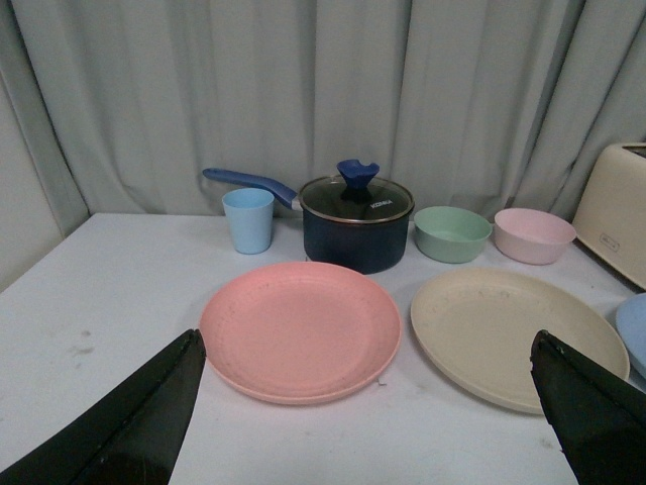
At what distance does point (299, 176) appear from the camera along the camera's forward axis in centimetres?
66.6

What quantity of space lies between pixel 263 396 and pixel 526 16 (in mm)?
579

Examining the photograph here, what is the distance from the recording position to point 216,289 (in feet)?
1.79

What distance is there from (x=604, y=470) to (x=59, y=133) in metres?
0.75

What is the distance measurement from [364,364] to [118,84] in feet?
1.72

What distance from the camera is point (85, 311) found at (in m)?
0.50

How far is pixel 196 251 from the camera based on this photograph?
2.044 ft

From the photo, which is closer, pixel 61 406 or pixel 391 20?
pixel 61 406

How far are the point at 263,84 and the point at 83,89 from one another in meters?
0.26

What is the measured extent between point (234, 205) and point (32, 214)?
29.9 cm

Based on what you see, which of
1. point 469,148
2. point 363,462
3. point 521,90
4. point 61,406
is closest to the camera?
point 363,462

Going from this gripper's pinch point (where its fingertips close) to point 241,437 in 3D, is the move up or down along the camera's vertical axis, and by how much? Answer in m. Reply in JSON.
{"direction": "down", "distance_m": 0.148}

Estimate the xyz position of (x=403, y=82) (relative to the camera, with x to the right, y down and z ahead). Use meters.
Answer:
(0.114, -0.235, 0.570)

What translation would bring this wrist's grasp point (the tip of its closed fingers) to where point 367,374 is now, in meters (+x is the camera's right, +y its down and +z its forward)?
(0.036, 0.104, 0.300)

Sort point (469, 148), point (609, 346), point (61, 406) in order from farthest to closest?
point (469, 148), point (609, 346), point (61, 406)

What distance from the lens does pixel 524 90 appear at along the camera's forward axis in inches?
22.92

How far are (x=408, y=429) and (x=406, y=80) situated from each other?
0.45 metres

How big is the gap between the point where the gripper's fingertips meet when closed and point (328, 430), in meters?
0.30

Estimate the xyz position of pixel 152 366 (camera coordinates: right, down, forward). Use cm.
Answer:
(-3.5, 2.4, 8.3)

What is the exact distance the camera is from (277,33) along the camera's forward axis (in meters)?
0.55

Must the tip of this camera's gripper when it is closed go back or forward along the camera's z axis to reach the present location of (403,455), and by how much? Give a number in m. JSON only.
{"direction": "forward", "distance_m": 0.246}

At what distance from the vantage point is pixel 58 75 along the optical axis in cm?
56.8

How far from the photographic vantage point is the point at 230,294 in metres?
0.49

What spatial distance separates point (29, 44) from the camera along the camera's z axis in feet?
1.80

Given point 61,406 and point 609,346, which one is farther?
point 609,346

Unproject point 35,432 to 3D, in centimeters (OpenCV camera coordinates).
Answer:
(-26.0, 16.7, 36.2)
